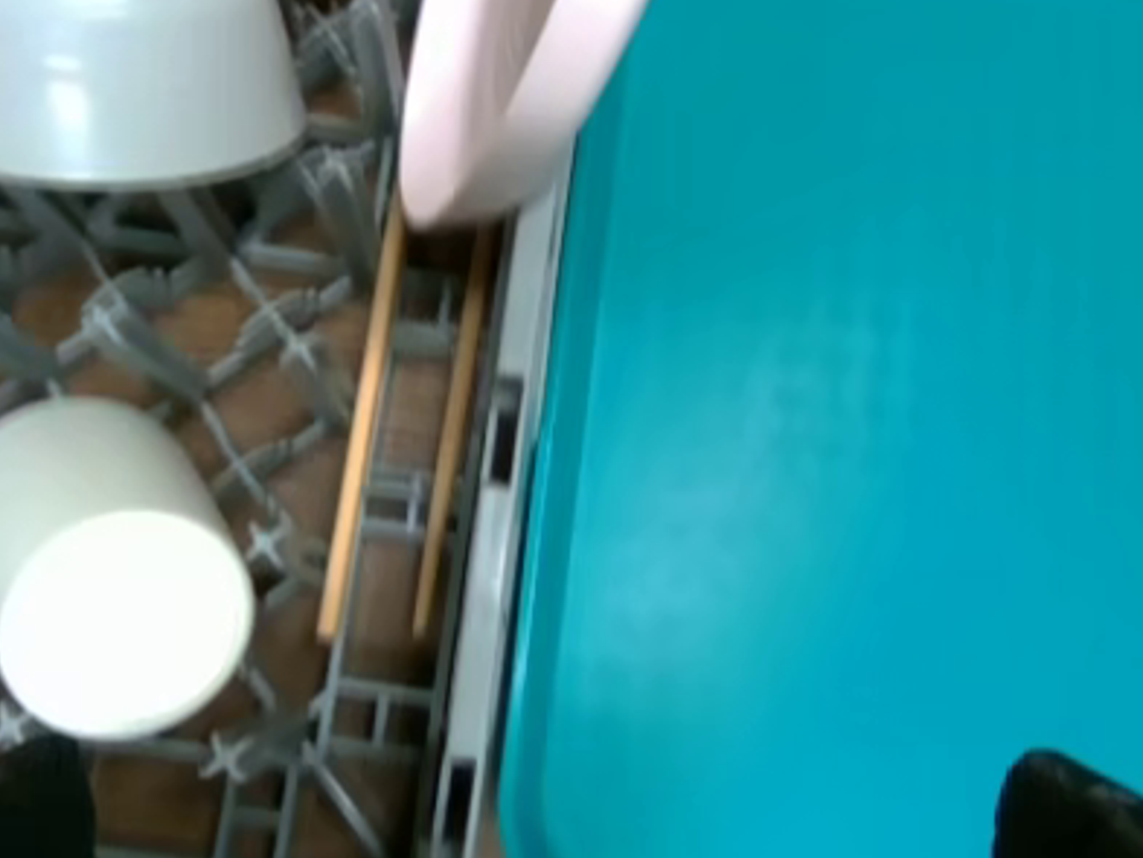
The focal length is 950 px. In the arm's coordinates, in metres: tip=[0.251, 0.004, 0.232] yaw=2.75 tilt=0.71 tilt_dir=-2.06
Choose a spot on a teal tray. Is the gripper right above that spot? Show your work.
Teal tray: at (943, 510)
Spot straight below the gripper: (494, 733)
Offset right in the image ~ 0.167 m
Offset up in the image ~ 0.078 m
Image right, in the arm's axes = (cos(yaw), sin(yaw)) = (cos(2.75), sin(2.75)) = (-0.924, 0.382)
Image up, in the arm's axes = (-sin(yaw), cos(yaw)) = (-0.382, -0.924)
Move = offset right * image right + offset up * image up = 0.167 * (-0.924, 0.382) + 0.078 * (-0.382, -0.924) = (-0.184, -0.008) m
New position = tip + move = (0.251, 0.004) + (-0.184, -0.008) = (0.067, -0.004) m
Length of the move = sqrt((-0.184)**2 + (-0.008)**2) = 0.184 m
Lined up (within 0.02 m)? 0.184 >= 0.02, so no
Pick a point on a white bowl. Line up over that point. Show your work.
White bowl: at (85, 62)
Spot straight below the gripper: (494, 733)
Offset right in the image ~ -0.106 m
Offset up in the image ~ 0.158 m
Image right, in the arm's axes = (cos(yaw), sin(yaw)) = (cos(2.75), sin(2.75)) = (-0.924, 0.382)
Image up, in the arm's axes = (-sin(yaw), cos(yaw)) = (-0.382, -0.924)
Move = offset right * image right + offset up * image up = -0.106 * (-0.924, 0.382) + 0.158 * (-0.382, -0.924) = (0.038, -0.186) m
New position = tip + move = (0.251, 0.004) + (0.038, -0.186) = (0.289, -0.182) m
Length of the move = sqrt(0.038**2 + (-0.186)**2) = 0.190 m
Lined up to begin with (within 0.02 m)? 0.190 >= 0.02, so no
